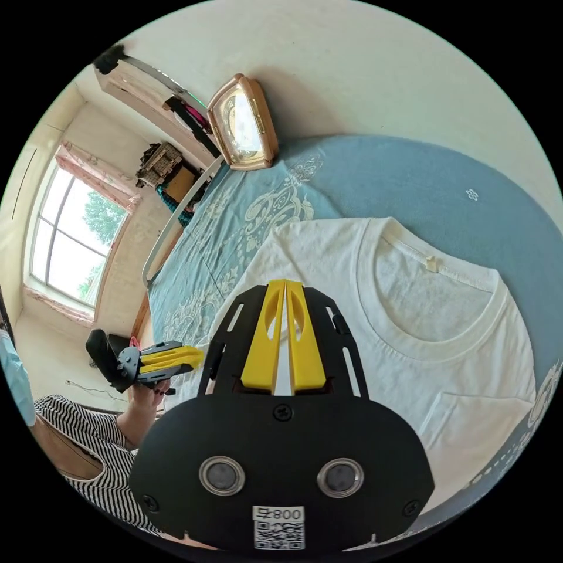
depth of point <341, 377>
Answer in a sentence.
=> Point <341, 377> is at a depth of 2.3 in.
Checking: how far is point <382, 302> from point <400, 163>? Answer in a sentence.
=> Point <382, 302> and point <400, 163> sit about 10.9 in from each other.
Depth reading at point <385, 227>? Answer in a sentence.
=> The distance between the lens and point <385, 227> is 7.6 in.
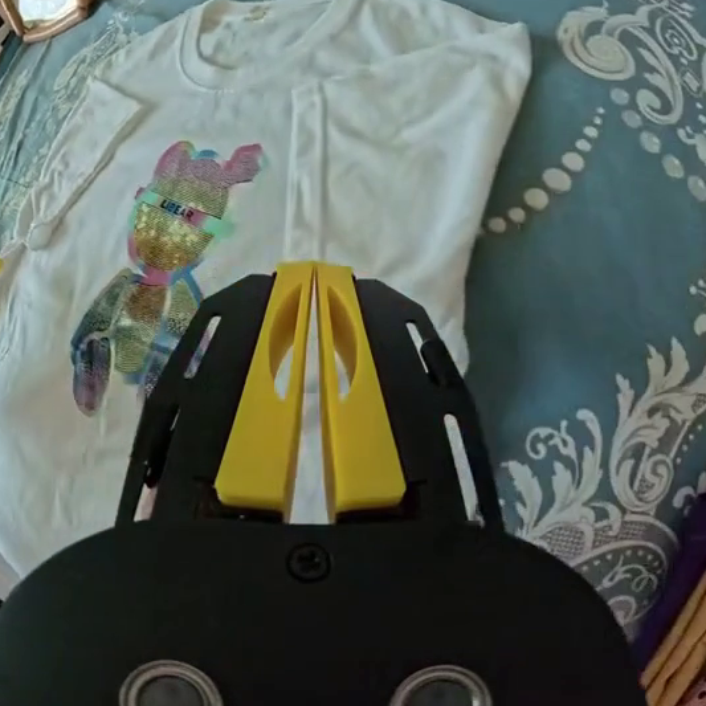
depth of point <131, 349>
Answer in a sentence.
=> Point <131, 349> is at a depth of 10.1 in.
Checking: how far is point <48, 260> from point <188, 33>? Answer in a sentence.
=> Point <48, 260> and point <188, 33> sit about 12.4 in from each other.
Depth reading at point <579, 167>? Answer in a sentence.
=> The distance between the lens and point <579, 167> is 7.8 in.
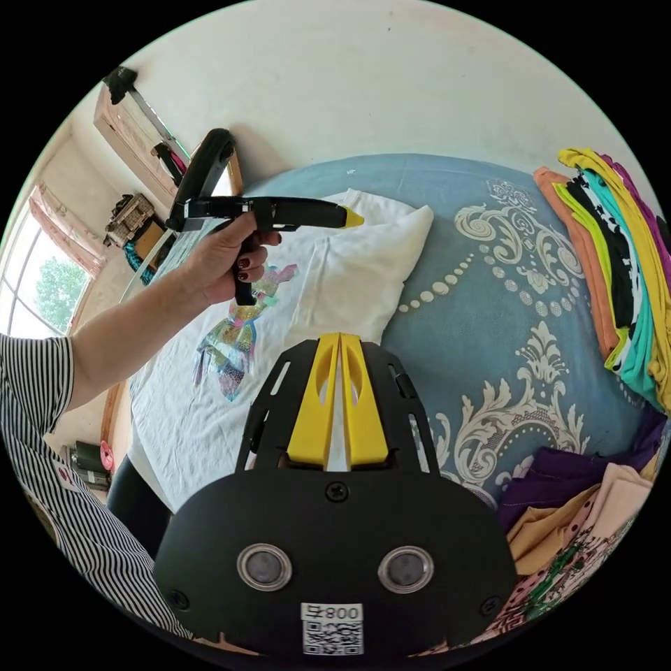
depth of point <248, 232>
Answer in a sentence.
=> Point <248, 232> is at a depth of 6.1 in.
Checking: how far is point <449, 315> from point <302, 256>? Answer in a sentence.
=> Point <449, 315> and point <302, 256> sit about 9.6 in from each other.
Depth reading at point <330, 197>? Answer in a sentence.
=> The distance between the lens and point <330, 197> is 14.5 in.
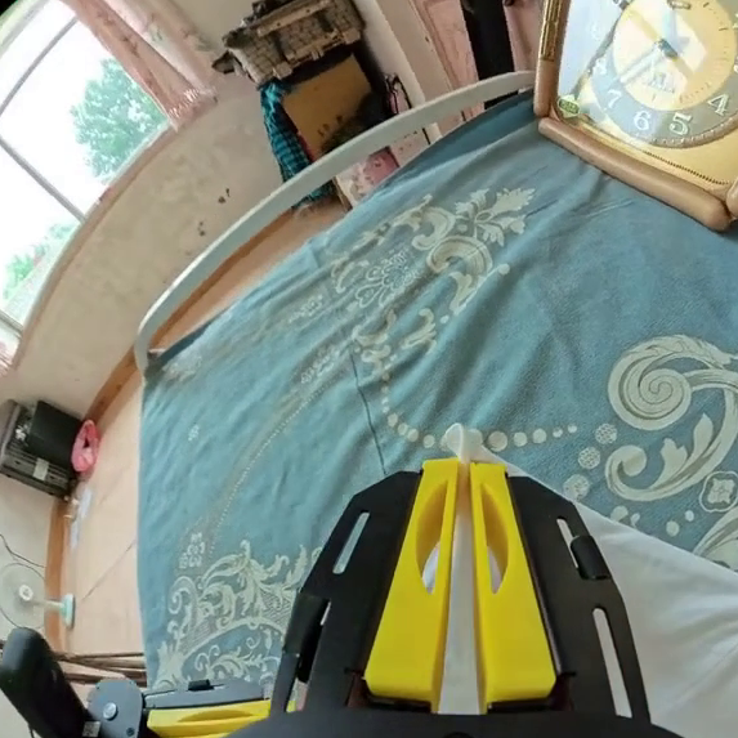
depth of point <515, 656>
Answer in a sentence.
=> Point <515, 656> is at a depth of 1.8 in.
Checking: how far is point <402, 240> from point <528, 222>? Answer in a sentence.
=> Point <402, 240> and point <528, 222> sit about 6.3 in from each other.
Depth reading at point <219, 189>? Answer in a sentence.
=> The distance between the lens and point <219, 189> is 92.5 in.
